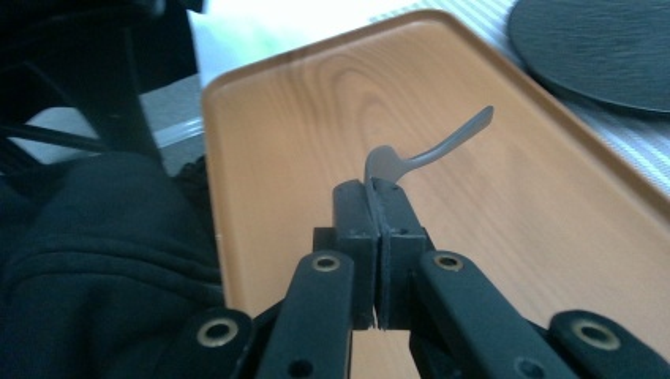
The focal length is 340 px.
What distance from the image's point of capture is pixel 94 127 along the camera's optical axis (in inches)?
17.18

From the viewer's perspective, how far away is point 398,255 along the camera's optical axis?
8.0 cm

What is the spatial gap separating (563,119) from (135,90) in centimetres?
46.0

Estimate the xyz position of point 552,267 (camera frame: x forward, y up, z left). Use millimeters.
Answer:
(196, -45, -125)

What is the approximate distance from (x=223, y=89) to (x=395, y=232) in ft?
1.03

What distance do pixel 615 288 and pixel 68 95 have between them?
0.53m

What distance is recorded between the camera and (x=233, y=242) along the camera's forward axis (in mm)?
240

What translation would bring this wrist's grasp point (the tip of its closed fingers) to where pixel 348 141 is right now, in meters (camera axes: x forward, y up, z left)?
(0.166, 0.045, -0.003)

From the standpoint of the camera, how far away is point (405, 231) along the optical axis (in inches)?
3.23

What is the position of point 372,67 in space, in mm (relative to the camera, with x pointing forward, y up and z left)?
(331, 118, -36)

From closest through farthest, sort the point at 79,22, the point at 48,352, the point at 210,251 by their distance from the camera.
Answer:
the point at 48,352 < the point at 210,251 < the point at 79,22

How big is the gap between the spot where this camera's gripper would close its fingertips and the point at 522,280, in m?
0.14

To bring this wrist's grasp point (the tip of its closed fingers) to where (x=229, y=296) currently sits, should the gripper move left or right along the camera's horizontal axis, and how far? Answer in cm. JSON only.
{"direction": "left", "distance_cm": 7.3}

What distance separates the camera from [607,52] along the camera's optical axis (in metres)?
0.29

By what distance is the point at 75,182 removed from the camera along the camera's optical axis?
0.27 meters

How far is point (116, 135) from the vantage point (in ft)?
1.47

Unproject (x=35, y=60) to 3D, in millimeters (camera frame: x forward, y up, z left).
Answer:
(347, 131, 304)

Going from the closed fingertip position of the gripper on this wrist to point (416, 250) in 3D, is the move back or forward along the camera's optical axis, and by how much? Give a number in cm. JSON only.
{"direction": "back", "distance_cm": 3.3}

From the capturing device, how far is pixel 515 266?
0.656 ft

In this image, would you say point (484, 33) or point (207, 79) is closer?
point (484, 33)

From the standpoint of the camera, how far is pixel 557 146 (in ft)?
0.80

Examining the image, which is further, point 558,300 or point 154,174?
point 154,174

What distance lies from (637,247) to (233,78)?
0.35 meters

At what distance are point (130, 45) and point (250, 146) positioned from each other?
0.23 m

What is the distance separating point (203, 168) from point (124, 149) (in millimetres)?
157

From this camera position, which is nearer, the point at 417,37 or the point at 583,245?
the point at 583,245

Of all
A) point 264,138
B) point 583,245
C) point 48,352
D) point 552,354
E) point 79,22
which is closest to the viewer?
point 552,354
